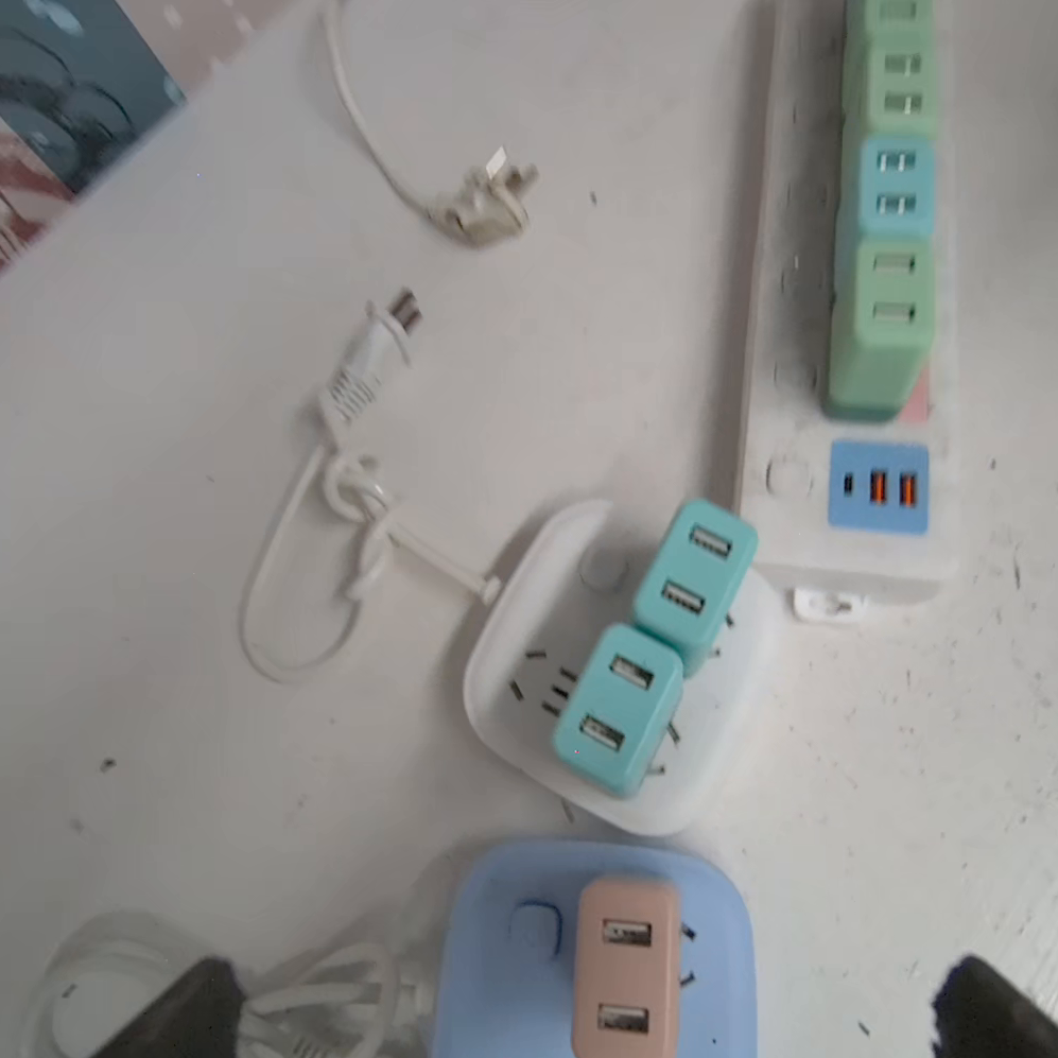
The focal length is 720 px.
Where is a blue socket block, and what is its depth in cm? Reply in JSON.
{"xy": [626, 693], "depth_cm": 20.0}
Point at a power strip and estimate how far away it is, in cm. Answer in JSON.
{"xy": [832, 560], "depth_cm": 25.0}
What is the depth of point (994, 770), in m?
0.251
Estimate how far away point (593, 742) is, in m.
0.198
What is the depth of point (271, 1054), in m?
0.241
